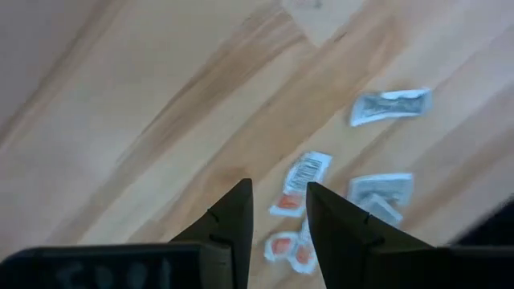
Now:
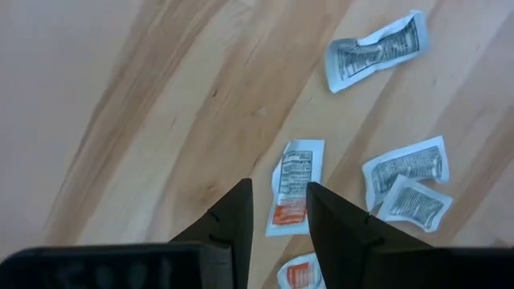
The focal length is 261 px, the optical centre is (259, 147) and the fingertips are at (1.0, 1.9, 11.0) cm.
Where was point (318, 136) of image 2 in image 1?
[329, 152]
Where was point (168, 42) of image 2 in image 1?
[246, 61]
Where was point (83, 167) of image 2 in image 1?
[148, 138]
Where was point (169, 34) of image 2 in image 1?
[249, 55]
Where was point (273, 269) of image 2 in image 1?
[263, 236]
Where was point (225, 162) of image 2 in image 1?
[257, 155]
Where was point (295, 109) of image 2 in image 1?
[320, 130]
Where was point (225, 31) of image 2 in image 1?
[288, 64]
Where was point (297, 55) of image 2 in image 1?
[335, 92]
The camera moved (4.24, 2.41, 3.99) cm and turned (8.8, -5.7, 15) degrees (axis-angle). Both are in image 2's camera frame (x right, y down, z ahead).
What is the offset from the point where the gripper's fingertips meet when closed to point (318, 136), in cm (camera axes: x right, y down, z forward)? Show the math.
Same point in image 1: (329, 152)
Lens distortion: small
With the camera's turn undone = (329, 152) rotated by (-8.8, 5.7, -15) degrees = (362, 170)
Shift in x = 362 − 318 = 44 px
Pixels from centre = 362 − 259 = 103 px
Depth = (focal length × move right − pixels from centre × move ahead) ÷ shift = (261 × 4.24 − 103 × 3.99) ÷ 44 = (1106.64 − 410.97) ÷ 44 = 695.67 ÷ 44 = 15.8 cm
Right of the camera = (x − centre x) × depth ÷ focal length = (318 − 259) × 15.8 ÷ 261 = 3.6 cm
Down from the camera = (y − centre y) × depth ÷ focal length = (136 − 147) × 15.8 ÷ 261 = -0.7 cm
Offset = (right, down, depth) − fingertips = (3.6, -0.7, 15.8) − (1.0, 1.9, 11.0) = (2.6, -2.6, 4.8) cm
Between the fingers? no
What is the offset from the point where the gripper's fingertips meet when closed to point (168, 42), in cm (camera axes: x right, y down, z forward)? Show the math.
Same point in image 1: (246, 61)
Lens distortion: small
With the camera's turn undone = (246, 61) rotated by (-8.8, 5.7, -15) degrees = (256, 106)
Shift in x = 256 − 168 = 88 px
Pixels from centre = 256 − 259 = -3 px
Depth = (focal length × move right − pixels from centre × move ahead) ÷ shift = (261 × 4.24 − (-3) × 3.99) ÷ 88 = (1106.64 − (-11.97)) ÷ 88 = 1118.61 ÷ 88 = 12.7 cm
Right of the camera = (x − centre x) × depth ÷ focal length = (168 − 259) × 12.7 ÷ 261 = -4.4 cm
Down from the camera = (y − centre y) × depth ÷ focal length = (42 − 147) × 12.7 ÷ 261 = -5.1 cm
Offset = (right, down, depth) − fingertips = (-4.4, -5.1, 12.7) − (1.0, 1.9, 11.0) = (-5.4, -7.0, 1.7) cm
Between the fingers? no
